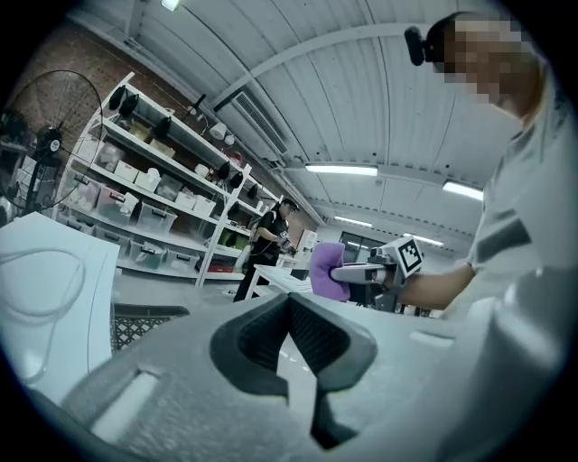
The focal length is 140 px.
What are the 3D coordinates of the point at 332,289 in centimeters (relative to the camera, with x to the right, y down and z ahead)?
(7.6, 10.6, 21.9)

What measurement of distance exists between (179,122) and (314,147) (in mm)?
2051

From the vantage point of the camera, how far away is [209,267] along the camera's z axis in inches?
76.92

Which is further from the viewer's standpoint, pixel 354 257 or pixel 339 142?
pixel 354 257

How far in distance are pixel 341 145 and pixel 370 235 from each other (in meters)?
4.271

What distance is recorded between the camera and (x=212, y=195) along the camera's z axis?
2.129 metres

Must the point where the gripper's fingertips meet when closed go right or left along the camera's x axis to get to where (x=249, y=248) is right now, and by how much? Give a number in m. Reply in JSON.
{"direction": "left", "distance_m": 0.513}

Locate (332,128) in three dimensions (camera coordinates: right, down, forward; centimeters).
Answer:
(63.2, -143.6, 166.4)

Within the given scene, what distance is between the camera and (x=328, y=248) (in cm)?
23.0

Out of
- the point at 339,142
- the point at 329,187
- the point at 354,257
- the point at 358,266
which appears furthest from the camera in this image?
the point at 354,257

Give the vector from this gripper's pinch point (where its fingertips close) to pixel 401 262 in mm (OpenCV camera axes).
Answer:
(194, 8, 91)

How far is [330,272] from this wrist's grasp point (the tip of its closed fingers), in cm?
13.8

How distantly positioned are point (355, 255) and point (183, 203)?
221.61 inches

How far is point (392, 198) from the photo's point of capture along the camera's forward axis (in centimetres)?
258.9

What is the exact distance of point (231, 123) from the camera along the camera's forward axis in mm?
1809

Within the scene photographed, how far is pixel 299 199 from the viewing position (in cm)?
396.9

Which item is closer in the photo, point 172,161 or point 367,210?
point 172,161

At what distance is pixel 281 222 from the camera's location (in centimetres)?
172.3

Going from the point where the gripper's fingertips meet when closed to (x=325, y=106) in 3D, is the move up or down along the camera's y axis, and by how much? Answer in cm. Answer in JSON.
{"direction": "up", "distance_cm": 158.8}

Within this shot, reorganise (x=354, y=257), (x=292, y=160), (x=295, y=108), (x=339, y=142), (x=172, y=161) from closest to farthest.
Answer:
(x=172, y=161) < (x=295, y=108) < (x=339, y=142) < (x=292, y=160) < (x=354, y=257)

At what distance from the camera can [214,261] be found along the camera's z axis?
2.216 m

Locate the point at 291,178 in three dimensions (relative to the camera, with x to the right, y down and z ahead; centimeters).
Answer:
(6.5, -137.0, 361.6)

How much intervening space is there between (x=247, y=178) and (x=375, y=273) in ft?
6.807

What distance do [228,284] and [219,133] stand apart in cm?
234.3

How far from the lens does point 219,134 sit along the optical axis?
4.833 ft

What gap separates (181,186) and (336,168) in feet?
6.905

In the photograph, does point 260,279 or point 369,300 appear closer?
point 369,300
